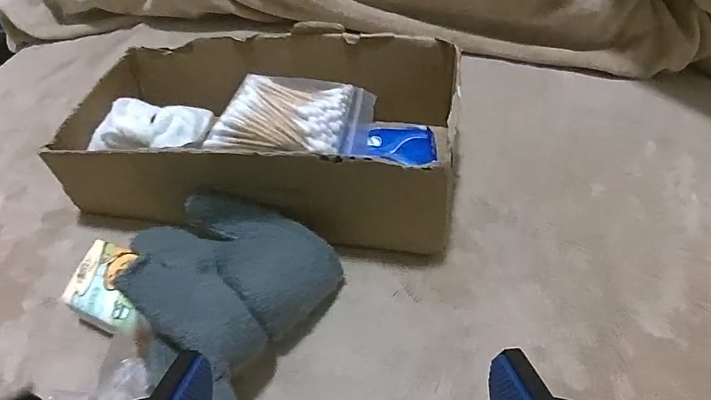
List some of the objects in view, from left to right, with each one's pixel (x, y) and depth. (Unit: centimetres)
- white cloth: [130, 122]; 28.4 cm
- clear plastic bag: [265, 112]; 25.7 cm
- cardboard box: [356, 202]; 21.6 cm
- blue case: [403, 144]; 26.4 cm

